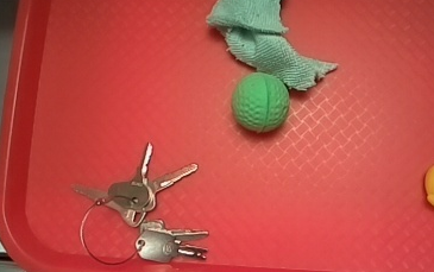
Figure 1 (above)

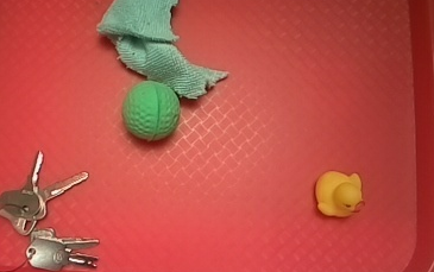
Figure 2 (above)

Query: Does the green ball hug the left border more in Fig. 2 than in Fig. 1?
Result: yes
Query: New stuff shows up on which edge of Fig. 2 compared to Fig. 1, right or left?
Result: right
